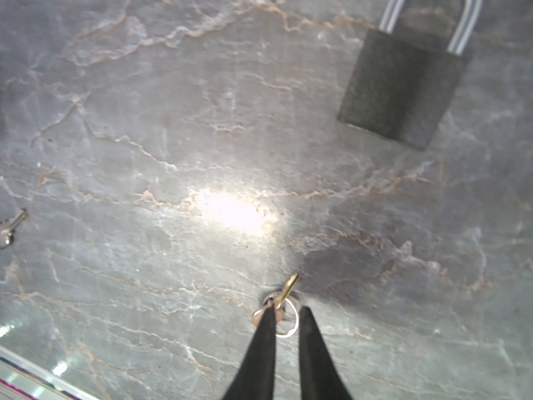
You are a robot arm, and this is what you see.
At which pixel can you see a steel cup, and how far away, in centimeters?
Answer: not in the image
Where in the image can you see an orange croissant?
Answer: can't see any orange croissant
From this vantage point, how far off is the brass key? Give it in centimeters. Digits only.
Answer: 11.3
